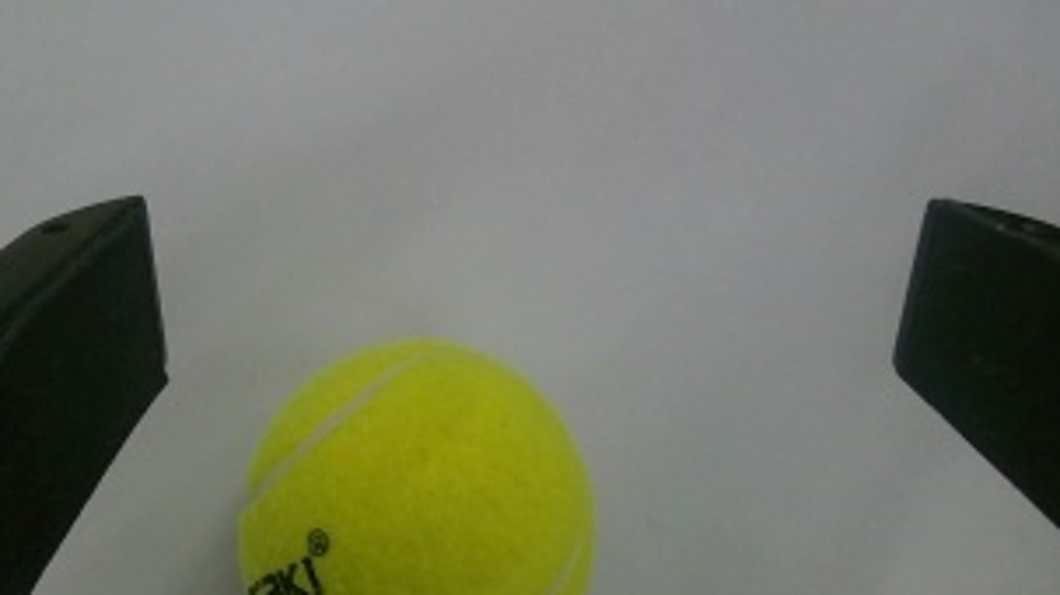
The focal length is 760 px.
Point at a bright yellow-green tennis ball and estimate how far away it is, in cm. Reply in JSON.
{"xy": [414, 523], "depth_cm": 11.4}
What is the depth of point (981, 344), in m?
0.083
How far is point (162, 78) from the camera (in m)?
0.206
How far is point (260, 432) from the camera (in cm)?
17.7
